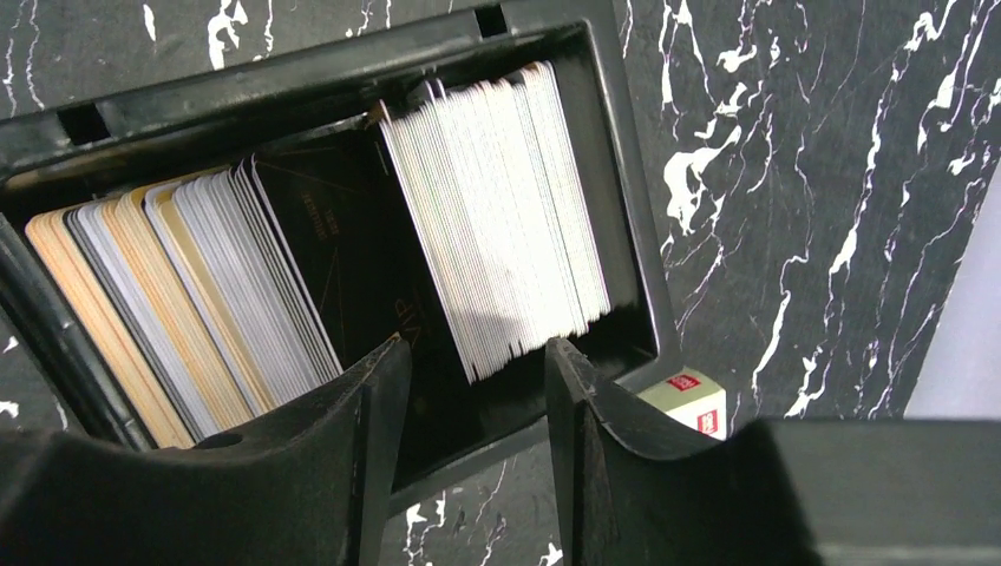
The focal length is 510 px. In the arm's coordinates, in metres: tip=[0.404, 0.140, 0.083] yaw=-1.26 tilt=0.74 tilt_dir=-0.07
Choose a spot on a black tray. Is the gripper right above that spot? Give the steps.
Black tray: at (141, 136)
Going straight down, the gripper lands at: (464, 338)
Offset right in the picture ≈ -0.074 m
Offset up in the picture ≈ 0.056 m
Picture right, in the arm's axes = (cos(yaw), sin(yaw)) = (cos(-1.26), sin(-1.26)) = (0.306, -0.952)
Picture up, in the arm's axes = (-sin(yaw), cos(yaw)) = (0.952, 0.306)
Move = offset right · picture right + offset up · picture up = -0.074 · (0.306, -0.952) + 0.056 · (0.952, 0.306) = (0.031, 0.088) m
New position = tip + move = (0.404, 0.140) + (0.031, 0.088) = (0.435, 0.228) m
Distance to move = √(0.031² + 0.088²) = 0.093 m
Lined up (within 0.02 m)? 0.093 ≥ 0.02, so no
